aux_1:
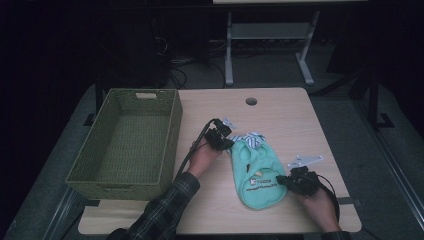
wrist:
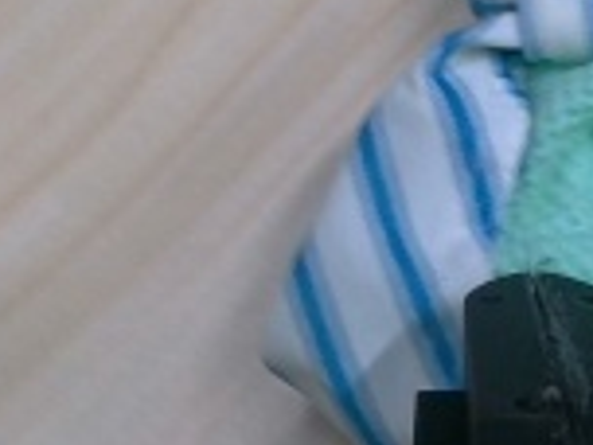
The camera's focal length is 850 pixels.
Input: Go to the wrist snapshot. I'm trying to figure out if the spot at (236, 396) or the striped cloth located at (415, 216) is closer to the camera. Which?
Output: Comparing how far the spot at (236, 396) and the striped cloth located at (415, 216) are from the camera, the nearer is the striped cloth located at (415, 216).
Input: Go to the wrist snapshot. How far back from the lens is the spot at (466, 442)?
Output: The spot at (466, 442) appears at a camera distance of 77 mm.
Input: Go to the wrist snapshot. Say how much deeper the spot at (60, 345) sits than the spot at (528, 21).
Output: How much farther the spot at (60, 345) is than the spot at (528, 21) from the camera: 24 mm.
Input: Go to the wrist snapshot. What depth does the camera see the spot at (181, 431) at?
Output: The camera is separated from the spot at (181, 431) by 136 mm.
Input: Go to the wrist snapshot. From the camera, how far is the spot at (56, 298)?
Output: The z-distance from the camera to the spot at (56, 298) is 149 mm.
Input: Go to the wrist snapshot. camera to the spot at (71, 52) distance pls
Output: The z-distance from the camera to the spot at (71, 52) is 170 mm.
